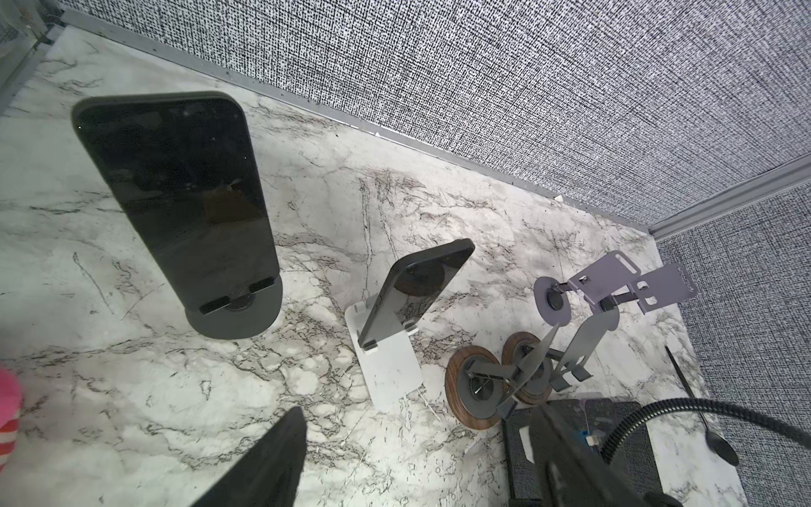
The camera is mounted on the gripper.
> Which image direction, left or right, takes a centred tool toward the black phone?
Left.
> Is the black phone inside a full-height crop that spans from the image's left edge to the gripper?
Yes.
